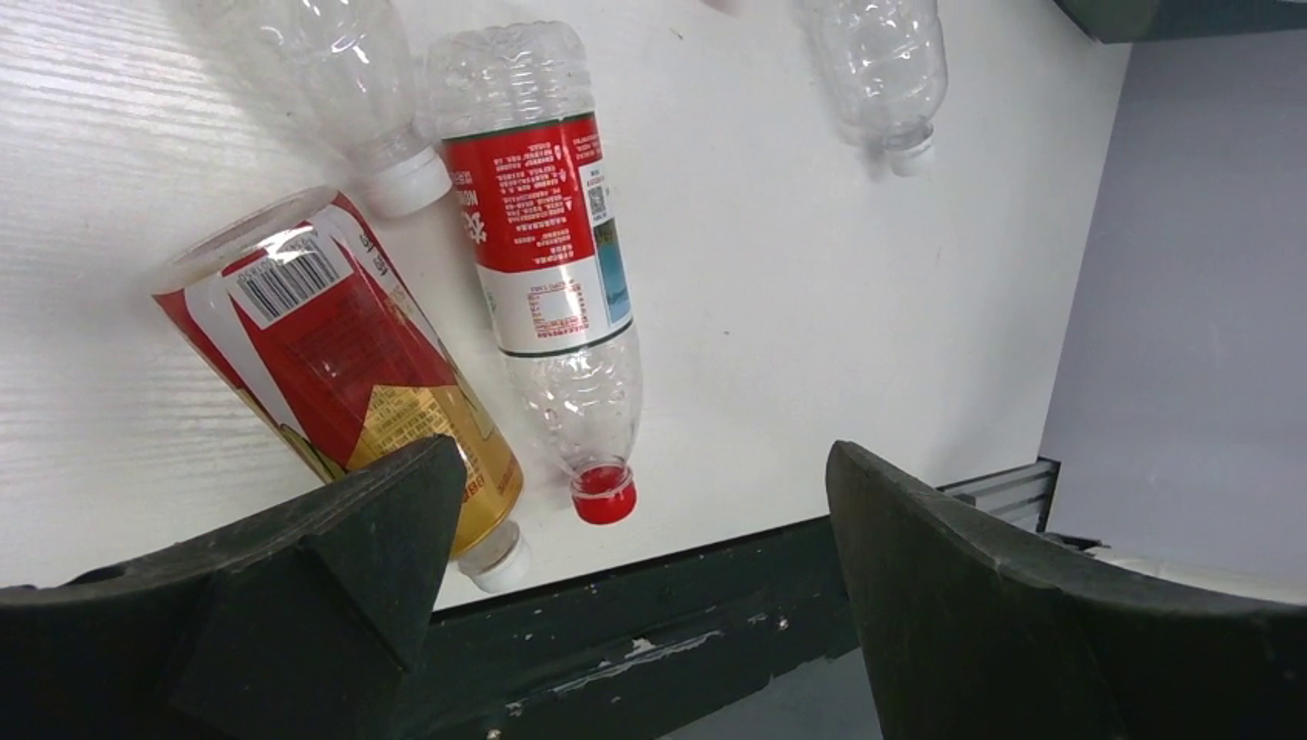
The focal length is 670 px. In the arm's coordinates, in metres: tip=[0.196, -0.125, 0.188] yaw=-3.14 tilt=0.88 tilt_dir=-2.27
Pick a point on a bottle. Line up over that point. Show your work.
Bottle: at (510, 100)
Spot straight below the gripper: (441, 353)
Error right in the image ≈ 0.035 m
Error up in the image ≈ 0.091 m
Image right, in the arm's axes = (cos(yaw), sin(yaw)) = (cos(-3.14), sin(-3.14)) = (-1.000, -0.002)
Image up, in the arm's axes = (-sin(yaw), cos(yaw)) = (0.002, -1.000)
Move = error right × image right + error up × image up = 0.035 × (-1.000, -0.002) + 0.091 × (0.002, -1.000) = (-0.035, -0.091) m
Goal = tip + move = (0.196, -0.125) + (-0.035, -0.091) = (0.161, -0.216) m
Length of the move = √((-0.035)² + (-0.091)²) = 0.097 m
Lined up before the move (within 0.02 m)? 0.097 ≥ 0.02, so no
